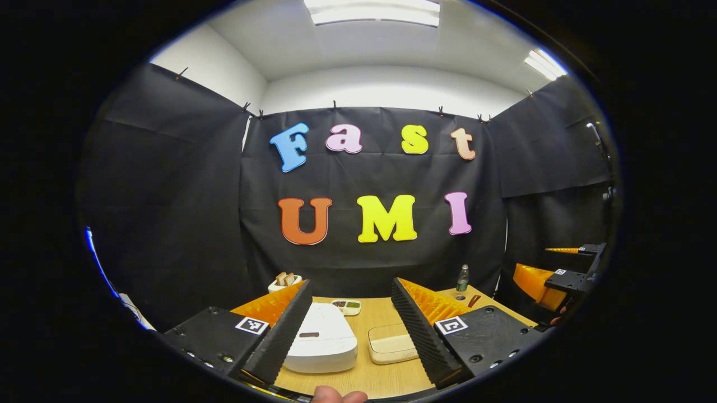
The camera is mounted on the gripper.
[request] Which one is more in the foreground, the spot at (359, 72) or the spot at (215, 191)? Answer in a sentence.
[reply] The spot at (215, 191) is the nearer one.
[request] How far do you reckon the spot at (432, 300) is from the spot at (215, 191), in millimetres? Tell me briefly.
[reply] approx 1042 millimeters
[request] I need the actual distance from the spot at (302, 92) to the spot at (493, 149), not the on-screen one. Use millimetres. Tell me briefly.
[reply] ~1566 millimeters
